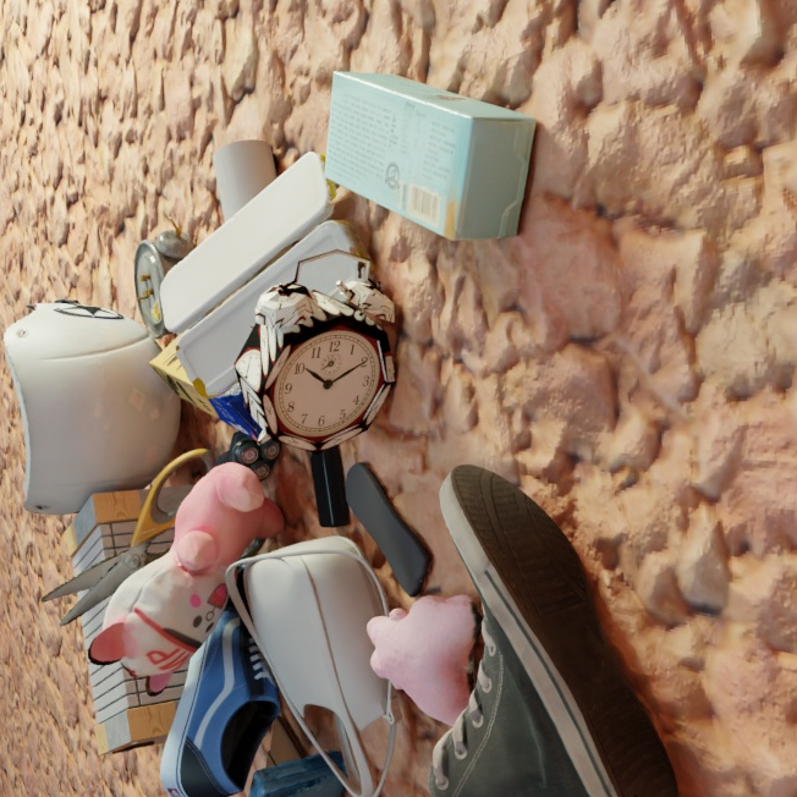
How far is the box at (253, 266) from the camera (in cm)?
91.7
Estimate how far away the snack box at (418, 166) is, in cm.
73.1
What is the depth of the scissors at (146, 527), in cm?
107.6
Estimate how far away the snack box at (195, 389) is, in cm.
105.4
